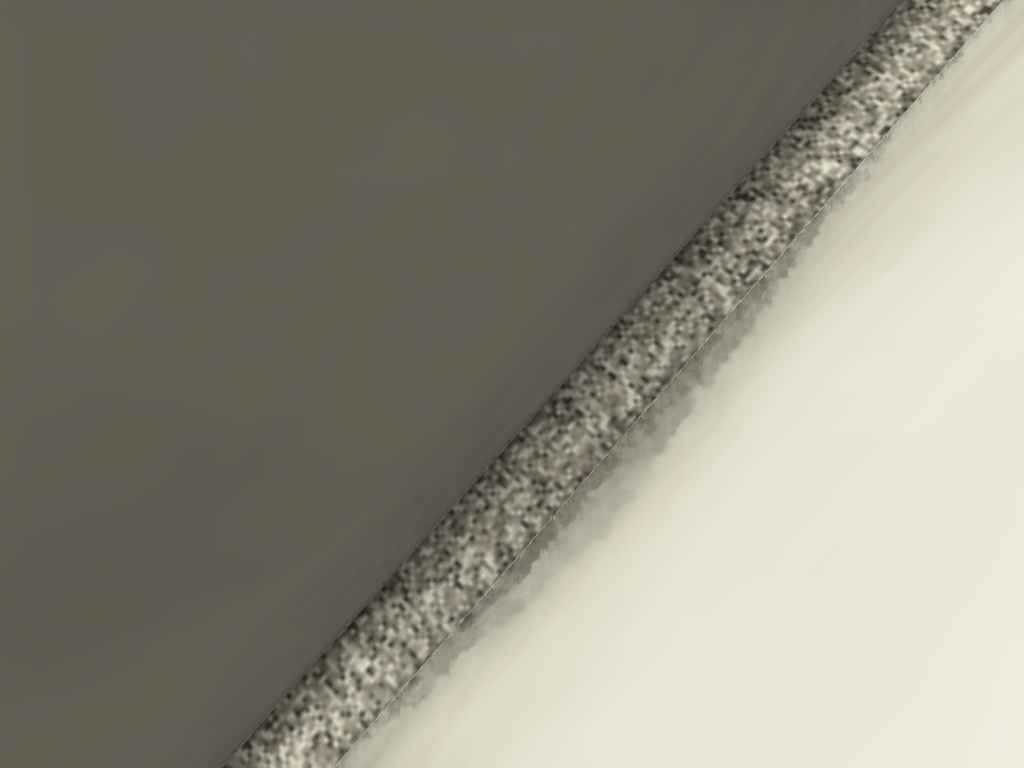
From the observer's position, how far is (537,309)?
1.785ft

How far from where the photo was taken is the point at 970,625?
0.253 ft

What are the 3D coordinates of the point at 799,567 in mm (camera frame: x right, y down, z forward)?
(77, 49, 129)

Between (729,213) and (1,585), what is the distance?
139.7cm

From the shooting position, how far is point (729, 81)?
20.42 inches

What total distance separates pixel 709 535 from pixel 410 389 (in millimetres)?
268

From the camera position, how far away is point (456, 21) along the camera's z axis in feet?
0.582

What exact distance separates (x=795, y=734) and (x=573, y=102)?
0.305 metres

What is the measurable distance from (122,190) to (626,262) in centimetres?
72.0

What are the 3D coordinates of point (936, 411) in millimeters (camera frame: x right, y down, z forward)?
(114, 7, 129)

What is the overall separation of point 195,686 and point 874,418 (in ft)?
2.136

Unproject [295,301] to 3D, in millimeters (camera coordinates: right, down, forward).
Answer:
(-96, -37, 214)

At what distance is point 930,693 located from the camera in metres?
0.074

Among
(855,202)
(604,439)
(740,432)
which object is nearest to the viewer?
(740,432)

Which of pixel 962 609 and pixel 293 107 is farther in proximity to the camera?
pixel 293 107

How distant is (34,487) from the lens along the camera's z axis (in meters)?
0.173

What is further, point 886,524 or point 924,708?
point 886,524

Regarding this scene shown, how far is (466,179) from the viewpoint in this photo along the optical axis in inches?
9.98

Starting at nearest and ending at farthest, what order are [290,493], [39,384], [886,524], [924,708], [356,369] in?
[924,708] → [886,524] → [39,384] → [356,369] → [290,493]

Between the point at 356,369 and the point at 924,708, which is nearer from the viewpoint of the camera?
the point at 924,708

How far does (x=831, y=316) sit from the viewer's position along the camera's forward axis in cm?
30.5

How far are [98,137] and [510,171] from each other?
205 mm

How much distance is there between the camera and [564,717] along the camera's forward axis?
189mm
